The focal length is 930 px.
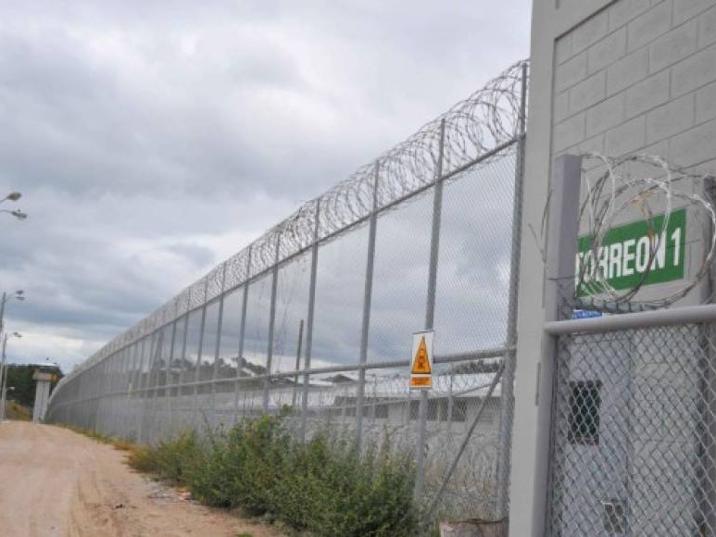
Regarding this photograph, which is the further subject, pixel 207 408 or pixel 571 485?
pixel 207 408

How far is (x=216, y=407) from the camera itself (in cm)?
1579

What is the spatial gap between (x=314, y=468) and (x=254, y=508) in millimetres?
1869

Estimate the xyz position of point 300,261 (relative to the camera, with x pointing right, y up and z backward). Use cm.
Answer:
(-75, 9, -1215)

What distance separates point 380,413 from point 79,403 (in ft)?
168

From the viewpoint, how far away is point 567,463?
143 inches

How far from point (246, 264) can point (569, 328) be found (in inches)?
463

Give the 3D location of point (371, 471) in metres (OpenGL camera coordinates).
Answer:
(0.12, -1.82, -8.30)

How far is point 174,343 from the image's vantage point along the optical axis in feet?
72.6

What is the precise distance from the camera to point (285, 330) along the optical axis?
12479 millimetres

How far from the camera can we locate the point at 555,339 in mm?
3609

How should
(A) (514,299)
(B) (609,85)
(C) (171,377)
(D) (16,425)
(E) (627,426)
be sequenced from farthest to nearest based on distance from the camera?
(D) (16,425) > (C) (171,377) > (A) (514,299) > (B) (609,85) > (E) (627,426)

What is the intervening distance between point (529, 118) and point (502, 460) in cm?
238

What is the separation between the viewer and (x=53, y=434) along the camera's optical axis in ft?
129

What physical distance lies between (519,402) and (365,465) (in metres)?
3.06

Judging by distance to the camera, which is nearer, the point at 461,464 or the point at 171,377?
the point at 461,464

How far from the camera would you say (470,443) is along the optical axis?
696cm

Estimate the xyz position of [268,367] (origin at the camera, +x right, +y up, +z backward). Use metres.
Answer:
(-1.27, -1.39, -13.05)

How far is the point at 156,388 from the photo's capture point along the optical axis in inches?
899

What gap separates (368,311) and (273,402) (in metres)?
3.45

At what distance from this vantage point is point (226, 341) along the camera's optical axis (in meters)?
16.2

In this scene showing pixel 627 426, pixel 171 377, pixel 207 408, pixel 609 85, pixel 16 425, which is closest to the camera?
pixel 627 426

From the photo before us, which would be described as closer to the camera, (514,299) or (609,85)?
(609,85)
